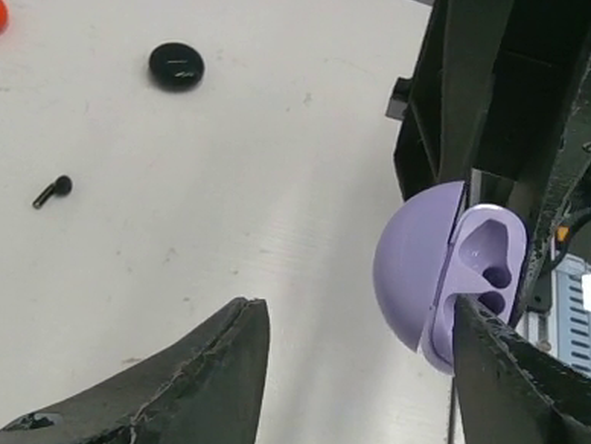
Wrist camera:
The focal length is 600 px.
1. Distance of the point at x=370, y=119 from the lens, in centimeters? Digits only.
58.0
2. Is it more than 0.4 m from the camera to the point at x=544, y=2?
no
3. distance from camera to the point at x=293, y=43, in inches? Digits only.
24.2
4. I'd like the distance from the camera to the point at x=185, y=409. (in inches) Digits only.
3.3
